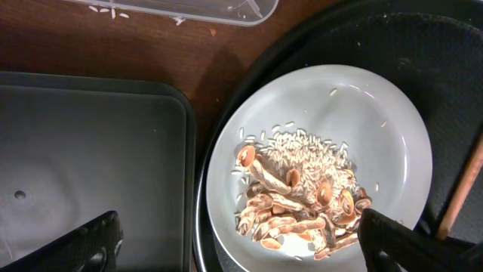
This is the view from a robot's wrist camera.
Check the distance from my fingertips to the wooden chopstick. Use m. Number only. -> 0.254
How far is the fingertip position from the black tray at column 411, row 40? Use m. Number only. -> 0.205
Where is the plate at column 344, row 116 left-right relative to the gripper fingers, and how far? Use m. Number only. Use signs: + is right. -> 0.090
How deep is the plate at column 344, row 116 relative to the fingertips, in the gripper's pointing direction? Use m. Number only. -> 0.129
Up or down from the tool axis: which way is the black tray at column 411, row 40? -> up
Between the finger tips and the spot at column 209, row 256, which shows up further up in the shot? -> the finger tips
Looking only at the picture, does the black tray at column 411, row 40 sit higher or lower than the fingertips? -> higher
